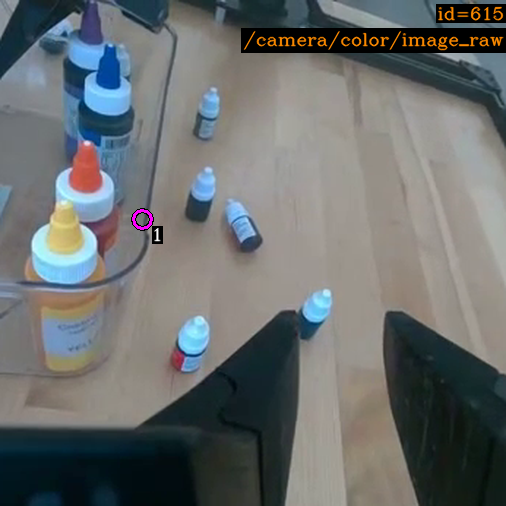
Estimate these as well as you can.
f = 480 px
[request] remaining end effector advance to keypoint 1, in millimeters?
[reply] 243mm.
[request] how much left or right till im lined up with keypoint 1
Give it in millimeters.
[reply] Left: 124mm.
